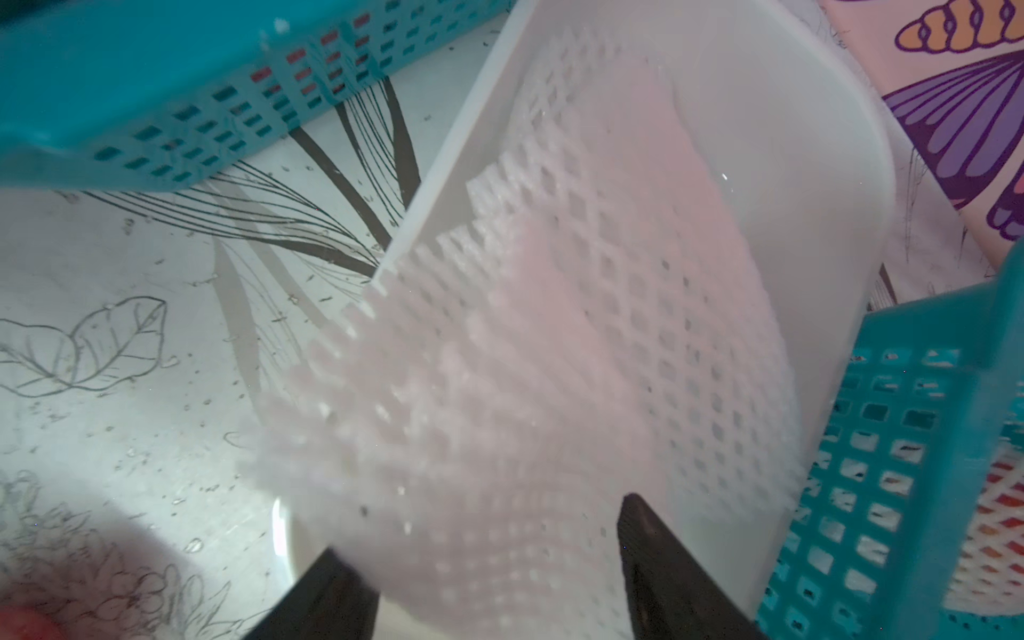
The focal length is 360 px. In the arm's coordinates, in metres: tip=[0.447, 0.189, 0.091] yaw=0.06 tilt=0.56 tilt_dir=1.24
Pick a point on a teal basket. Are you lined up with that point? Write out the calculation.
Teal basket: at (147, 92)
Going straight down, the gripper lands at: (466, 438)
Gap right in the image: about -0.066 m
Gap up in the image: about 0.080 m
Image right, in the arm's axes = (cos(yaw), sin(yaw)) = (cos(0.06), sin(0.06)) = (0.998, 0.060)
Image up, in the arm's axes = (-sin(yaw), cos(yaw)) = (-0.060, 0.998)
Move = gap right * image right + gap up * image up = -0.066 * (0.998, 0.060) + 0.080 * (-0.060, 0.998) = (-0.071, 0.076) m
Target = tip + move = (0.447, 0.189) + (-0.071, 0.076) = (0.376, 0.265) m
Distance to move = sqrt((-0.071)^2 + 0.076^2) = 0.104 m
Lined up (within 0.02 m)? 0.104 >= 0.02, so no
